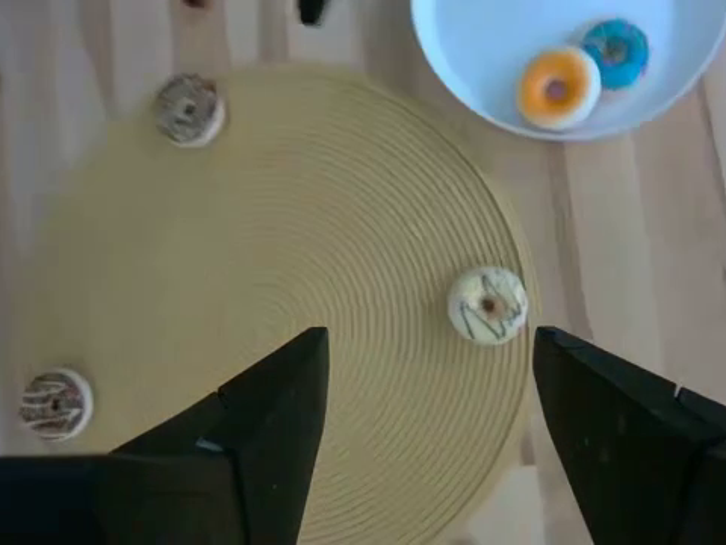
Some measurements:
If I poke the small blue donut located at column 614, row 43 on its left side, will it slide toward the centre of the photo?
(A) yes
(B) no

B

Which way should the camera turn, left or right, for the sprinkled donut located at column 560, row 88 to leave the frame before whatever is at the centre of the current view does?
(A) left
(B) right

A

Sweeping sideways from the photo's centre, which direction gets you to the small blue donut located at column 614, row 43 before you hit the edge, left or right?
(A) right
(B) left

A

